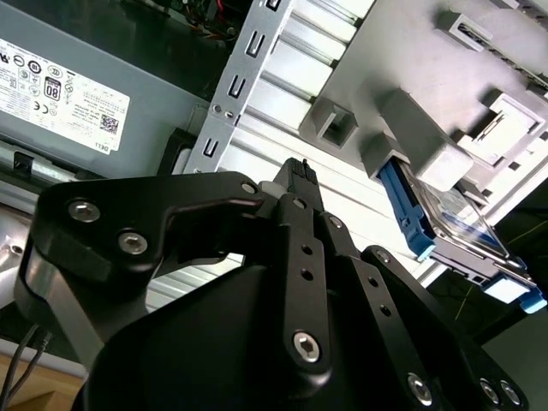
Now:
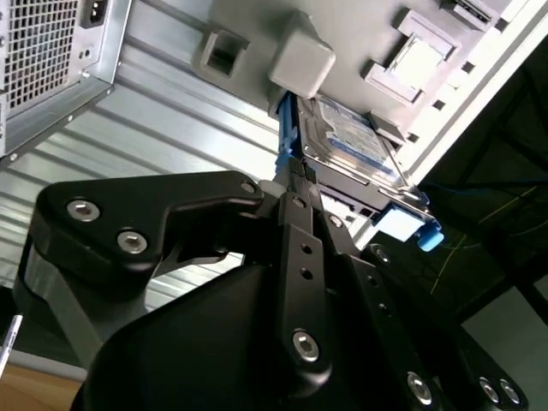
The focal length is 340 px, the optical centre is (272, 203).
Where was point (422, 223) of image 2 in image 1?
[527, 290]
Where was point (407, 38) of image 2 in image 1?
[495, 114]
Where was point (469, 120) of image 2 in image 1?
[541, 179]
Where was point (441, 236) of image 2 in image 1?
[544, 302]
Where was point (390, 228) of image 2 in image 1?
[496, 291]
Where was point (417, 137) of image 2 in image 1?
[490, 192]
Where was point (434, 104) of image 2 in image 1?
[510, 165]
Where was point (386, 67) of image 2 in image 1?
[474, 137]
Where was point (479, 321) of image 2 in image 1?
[505, 342]
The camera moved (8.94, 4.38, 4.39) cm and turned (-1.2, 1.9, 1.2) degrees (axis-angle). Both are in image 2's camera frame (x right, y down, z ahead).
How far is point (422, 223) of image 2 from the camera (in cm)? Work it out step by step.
Match in image 1: (527, 290)
Lens distortion: small
Corrected for the turn = (527, 290) rotated by (1.2, -1.9, -1.2) degrees = (510, 275)
Disparity in x = 510 - 422 = 88 px
Pixels from centre = 510 - 272 = 238 px
Depth = (focal length * move right - pixels from centre * move ahead) / disparity = (340 * 8.94 - 238 * 4.39) / 88 = (3039.6 - 1044.82) / 88 = 1994.78 / 88 = 22.7 cm
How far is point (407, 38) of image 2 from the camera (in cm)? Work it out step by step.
Match in image 1: (495, 114)
Lens distortion: small
Corrected for the turn = (495, 114) rotated by (1.2, -1.9, -1.2) degrees = (478, 104)
Disparity in x = 478 - 407 = 71 px
Pixels from centre = 478 - 272 = 206 px
Depth = (focal length * move right - pixels from centre * move ahead) / disparity = (340 * 8.94 - 206 * 4.39) / 71 = (3039.6 - 904.34) / 71 = 2135.26 / 71 = 30.1 cm
